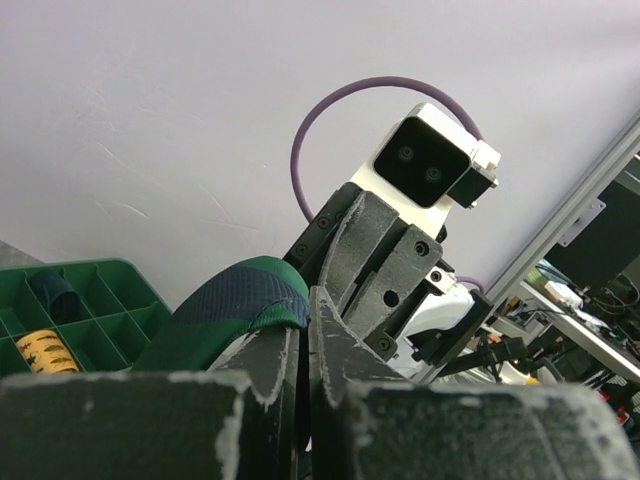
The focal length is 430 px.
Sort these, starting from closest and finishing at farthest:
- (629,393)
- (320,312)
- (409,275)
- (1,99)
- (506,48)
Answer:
(320,312) → (409,275) → (506,48) → (1,99) → (629,393)

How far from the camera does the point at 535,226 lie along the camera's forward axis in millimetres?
786

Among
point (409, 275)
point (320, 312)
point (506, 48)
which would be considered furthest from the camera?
point (506, 48)

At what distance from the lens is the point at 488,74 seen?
697mm

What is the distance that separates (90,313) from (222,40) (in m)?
0.482

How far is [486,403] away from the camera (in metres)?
0.033

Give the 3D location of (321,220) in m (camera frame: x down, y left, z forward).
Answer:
(-0.010, -0.001, 0.225)

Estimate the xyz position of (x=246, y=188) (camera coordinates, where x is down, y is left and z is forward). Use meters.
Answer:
(-0.093, 0.133, 0.778)

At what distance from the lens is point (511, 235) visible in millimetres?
795

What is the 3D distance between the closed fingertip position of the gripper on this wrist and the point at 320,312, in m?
0.034

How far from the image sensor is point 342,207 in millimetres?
226

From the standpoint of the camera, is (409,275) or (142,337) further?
(142,337)

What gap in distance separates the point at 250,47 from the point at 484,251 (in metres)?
0.545

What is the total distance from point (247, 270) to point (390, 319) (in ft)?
0.410

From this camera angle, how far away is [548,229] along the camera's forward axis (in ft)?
2.531

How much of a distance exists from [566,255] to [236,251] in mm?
687

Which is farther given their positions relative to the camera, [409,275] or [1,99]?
[1,99]

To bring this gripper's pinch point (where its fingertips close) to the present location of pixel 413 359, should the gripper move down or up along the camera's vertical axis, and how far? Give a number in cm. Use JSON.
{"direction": "down", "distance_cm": 13.3}

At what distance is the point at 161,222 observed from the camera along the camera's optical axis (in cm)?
80.5

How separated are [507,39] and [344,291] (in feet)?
2.132

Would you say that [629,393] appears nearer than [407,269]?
No

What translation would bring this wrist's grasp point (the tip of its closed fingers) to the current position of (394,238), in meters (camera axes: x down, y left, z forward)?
(-0.020, -0.042, 0.069)

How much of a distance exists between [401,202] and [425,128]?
43 mm

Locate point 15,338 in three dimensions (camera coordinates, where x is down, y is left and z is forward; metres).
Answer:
(0.131, 0.405, 0.560)

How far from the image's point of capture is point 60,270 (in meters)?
0.690

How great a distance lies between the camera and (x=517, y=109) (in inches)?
28.15

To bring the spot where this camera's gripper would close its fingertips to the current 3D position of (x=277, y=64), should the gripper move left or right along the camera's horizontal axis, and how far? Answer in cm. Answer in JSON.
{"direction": "left", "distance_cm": 6.4}
